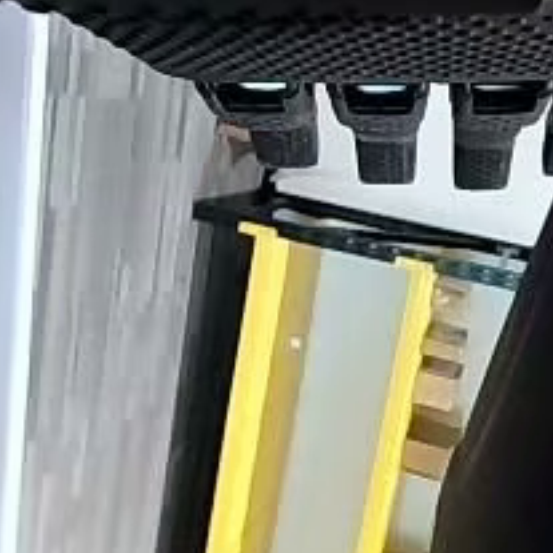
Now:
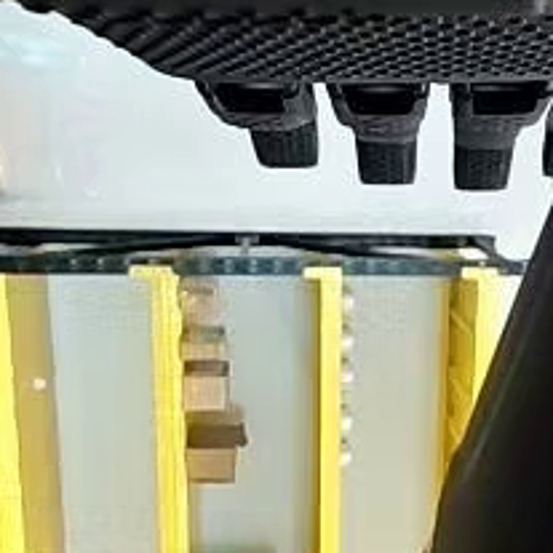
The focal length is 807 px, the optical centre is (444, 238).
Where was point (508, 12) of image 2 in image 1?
on the gripper
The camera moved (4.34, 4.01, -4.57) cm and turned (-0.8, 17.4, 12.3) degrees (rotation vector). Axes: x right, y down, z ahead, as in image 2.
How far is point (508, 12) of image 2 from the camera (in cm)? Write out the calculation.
In image 1: it moves with the camera, so can't triangulate
Depth ≈ 6.5 cm
